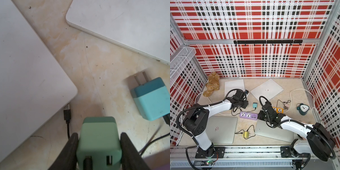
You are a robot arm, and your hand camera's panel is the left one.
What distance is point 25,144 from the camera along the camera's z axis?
0.162 m

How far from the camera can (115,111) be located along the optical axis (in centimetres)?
14.5

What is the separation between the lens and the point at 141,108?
121 mm

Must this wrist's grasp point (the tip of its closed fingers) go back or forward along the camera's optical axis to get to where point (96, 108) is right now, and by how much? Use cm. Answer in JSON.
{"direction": "forward", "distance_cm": 5.5}

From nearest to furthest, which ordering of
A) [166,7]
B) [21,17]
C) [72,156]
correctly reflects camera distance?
[72,156] → [166,7] → [21,17]

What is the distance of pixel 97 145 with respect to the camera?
0.084m

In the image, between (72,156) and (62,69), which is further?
(62,69)

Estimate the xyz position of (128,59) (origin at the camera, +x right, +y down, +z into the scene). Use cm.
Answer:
(7.4, -4.0, 15.1)

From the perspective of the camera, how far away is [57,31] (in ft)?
0.585

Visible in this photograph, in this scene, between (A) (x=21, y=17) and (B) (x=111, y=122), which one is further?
(A) (x=21, y=17)

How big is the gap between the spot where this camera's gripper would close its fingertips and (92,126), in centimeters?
1.3

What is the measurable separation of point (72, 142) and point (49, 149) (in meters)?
0.096

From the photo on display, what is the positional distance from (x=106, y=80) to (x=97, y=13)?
10.6cm

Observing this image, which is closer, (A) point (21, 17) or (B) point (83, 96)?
(B) point (83, 96)

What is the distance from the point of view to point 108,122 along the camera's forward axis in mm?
106

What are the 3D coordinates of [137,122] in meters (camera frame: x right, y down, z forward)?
(0.081, 0.053, 0.137)

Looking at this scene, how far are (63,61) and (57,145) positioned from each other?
12.6cm

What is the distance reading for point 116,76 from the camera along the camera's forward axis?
0.151 m

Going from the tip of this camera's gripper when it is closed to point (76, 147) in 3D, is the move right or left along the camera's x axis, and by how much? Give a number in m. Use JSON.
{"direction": "left", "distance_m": 0.021}

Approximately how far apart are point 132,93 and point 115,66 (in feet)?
0.160

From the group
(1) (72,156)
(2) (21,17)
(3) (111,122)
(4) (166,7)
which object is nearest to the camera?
(1) (72,156)

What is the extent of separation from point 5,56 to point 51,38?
0.076 m

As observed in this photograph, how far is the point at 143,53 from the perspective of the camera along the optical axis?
0.465 ft

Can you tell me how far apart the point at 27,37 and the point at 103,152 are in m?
0.189

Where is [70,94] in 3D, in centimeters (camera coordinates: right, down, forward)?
(-2.1, 1.3, 14.6)

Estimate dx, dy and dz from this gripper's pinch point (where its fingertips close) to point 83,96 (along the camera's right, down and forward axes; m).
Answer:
(-0.015, -0.032, 0.061)

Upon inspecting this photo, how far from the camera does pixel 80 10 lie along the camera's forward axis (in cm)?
16.2
